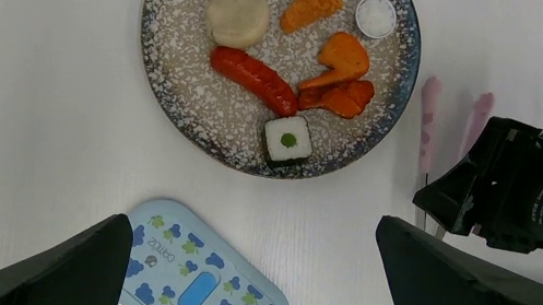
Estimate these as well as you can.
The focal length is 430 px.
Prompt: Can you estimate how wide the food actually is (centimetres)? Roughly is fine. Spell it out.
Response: Three centimetres.

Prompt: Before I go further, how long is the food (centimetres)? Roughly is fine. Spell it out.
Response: Nine centimetres.

